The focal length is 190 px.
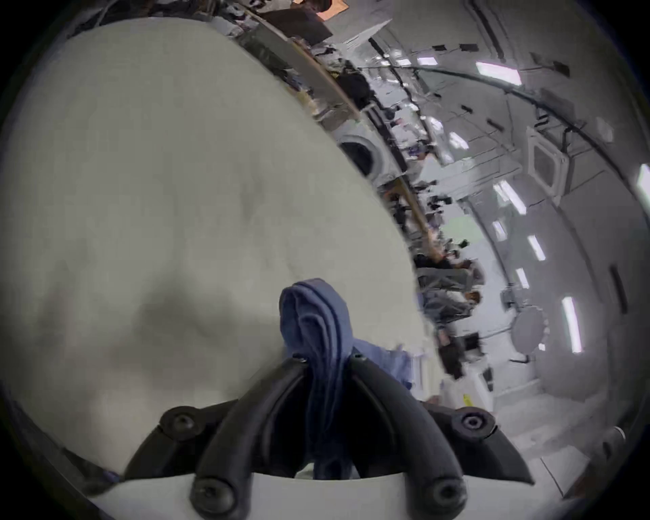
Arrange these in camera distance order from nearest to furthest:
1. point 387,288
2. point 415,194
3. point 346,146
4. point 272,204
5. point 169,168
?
1. point 169,168
2. point 272,204
3. point 387,288
4. point 346,146
5. point 415,194

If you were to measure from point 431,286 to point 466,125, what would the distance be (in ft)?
26.478

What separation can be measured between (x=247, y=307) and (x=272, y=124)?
0.462 metres

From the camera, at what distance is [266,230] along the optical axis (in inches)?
11.33

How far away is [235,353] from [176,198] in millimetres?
193

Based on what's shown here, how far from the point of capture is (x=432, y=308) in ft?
7.286

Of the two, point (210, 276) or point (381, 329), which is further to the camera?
point (381, 329)

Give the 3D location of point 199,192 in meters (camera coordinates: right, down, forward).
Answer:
(-0.164, -0.089, 0.206)

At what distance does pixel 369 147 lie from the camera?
3.766 feet

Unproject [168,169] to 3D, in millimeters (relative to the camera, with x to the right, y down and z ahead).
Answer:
(-197, -114, 170)

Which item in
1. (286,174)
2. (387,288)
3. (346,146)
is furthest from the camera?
(346,146)

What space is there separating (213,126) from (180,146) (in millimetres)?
95

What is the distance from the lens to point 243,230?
0.823 feet

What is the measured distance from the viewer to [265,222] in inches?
11.49

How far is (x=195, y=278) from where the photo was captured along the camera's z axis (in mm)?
178

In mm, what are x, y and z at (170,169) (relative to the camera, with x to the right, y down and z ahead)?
(-196, -116, 174)

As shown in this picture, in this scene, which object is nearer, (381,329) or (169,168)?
(169,168)

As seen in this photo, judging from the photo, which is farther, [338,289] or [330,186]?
[330,186]

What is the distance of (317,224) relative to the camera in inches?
16.59

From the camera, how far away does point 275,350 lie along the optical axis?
0.746 feet

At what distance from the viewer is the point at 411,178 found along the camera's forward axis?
2.112 metres

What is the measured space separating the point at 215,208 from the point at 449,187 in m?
7.352

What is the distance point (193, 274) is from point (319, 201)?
358 millimetres
